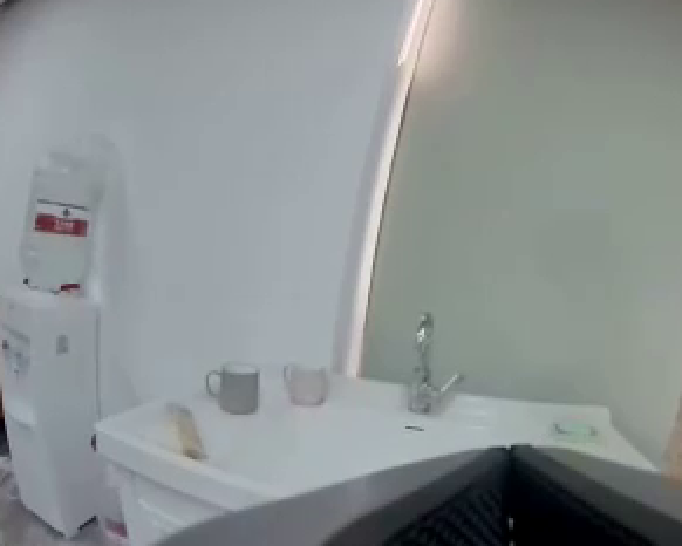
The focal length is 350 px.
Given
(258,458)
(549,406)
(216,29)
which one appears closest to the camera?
(258,458)

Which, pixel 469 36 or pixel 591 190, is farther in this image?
pixel 469 36

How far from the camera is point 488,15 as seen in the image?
41.75 inches

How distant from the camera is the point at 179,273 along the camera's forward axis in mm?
1214

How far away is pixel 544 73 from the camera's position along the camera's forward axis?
0.969m

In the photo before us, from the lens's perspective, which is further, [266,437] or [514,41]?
[514,41]

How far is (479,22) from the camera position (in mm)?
1071

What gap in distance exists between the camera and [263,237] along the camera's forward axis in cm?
109.4

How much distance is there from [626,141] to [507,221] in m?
0.510

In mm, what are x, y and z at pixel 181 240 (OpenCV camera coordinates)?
(-521, -104, 1219)

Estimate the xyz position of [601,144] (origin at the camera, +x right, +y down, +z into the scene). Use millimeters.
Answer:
(795, -441, 882)

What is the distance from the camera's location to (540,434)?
714 mm

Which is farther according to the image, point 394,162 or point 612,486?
point 394,162

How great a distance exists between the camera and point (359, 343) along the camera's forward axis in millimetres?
1129

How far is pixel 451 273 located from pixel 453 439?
1.645 feet

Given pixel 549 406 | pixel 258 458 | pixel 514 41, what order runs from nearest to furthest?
pixel 258 458
pixel 549 406
pixel 514 41

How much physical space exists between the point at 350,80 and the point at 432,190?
16.60 inches

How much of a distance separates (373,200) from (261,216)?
33.7 cm

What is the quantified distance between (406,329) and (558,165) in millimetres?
716

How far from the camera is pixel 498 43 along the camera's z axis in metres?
1.038

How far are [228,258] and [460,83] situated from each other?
92.9 cm

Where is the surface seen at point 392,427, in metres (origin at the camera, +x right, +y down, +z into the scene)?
(0.100, 0.356, 0.785)

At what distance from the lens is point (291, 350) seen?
3.403 feet
